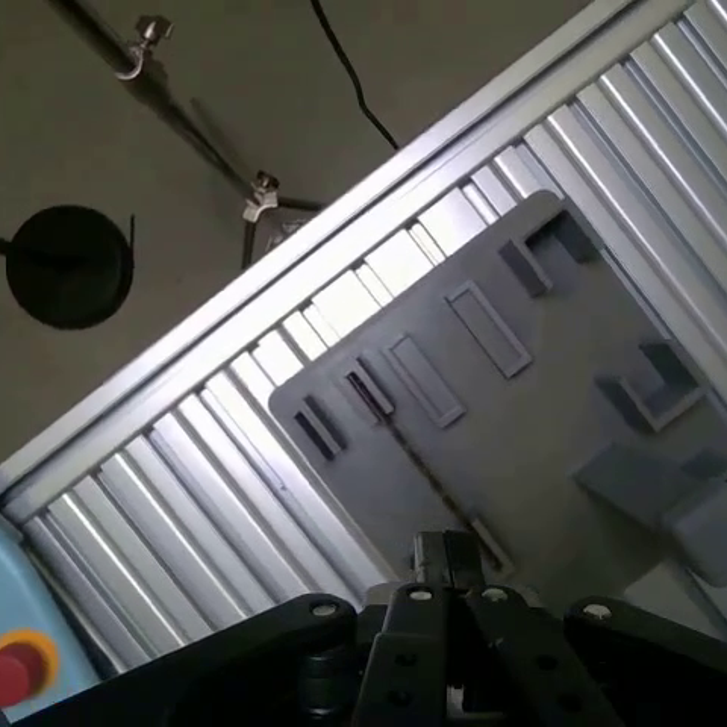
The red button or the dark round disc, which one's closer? The red button sits closer.
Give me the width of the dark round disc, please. Roughly 23.5 centimetres.
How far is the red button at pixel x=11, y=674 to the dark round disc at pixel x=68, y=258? I'd say 99.5 centimetres.
